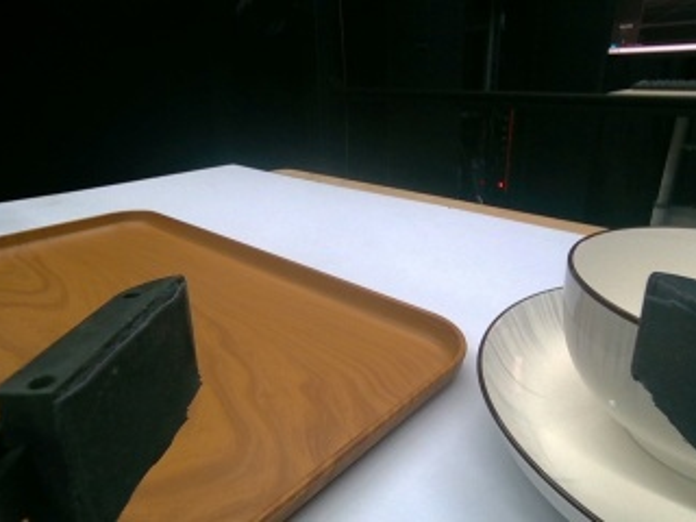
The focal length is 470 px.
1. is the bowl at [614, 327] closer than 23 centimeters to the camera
yes
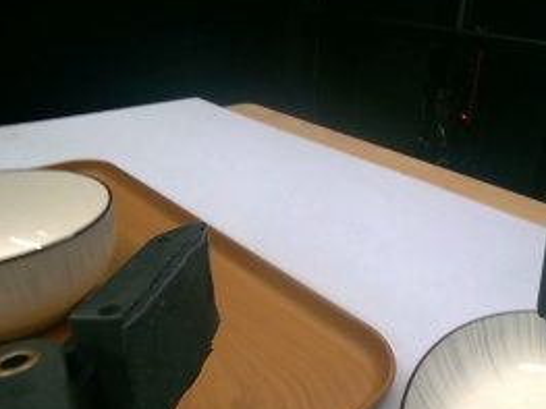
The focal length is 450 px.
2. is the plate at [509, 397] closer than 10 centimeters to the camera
no
